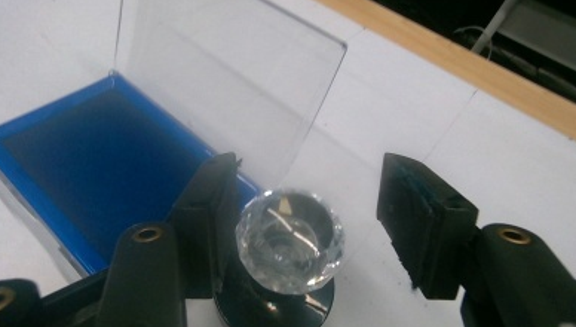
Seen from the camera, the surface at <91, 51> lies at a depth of 9.6 inches.
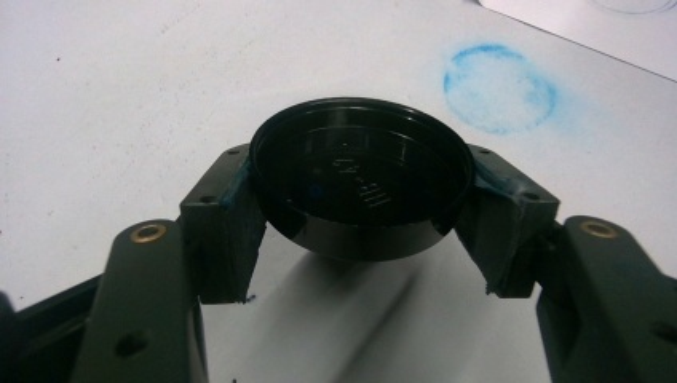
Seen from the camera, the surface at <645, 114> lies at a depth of 5.4 inches.
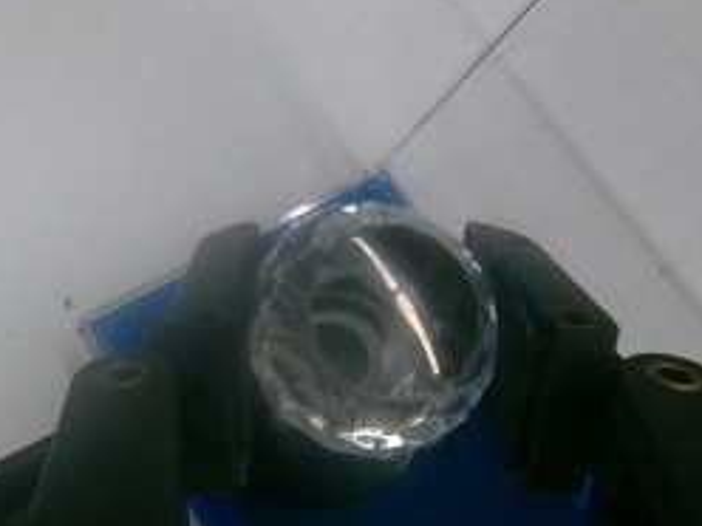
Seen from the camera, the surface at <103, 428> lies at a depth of 2.4 inches.
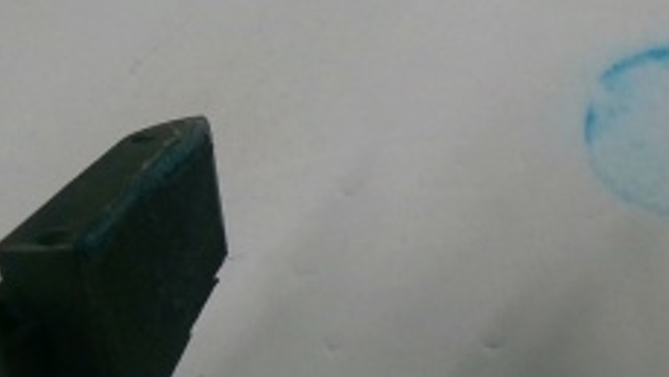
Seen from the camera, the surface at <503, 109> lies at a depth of 6.4 inches.
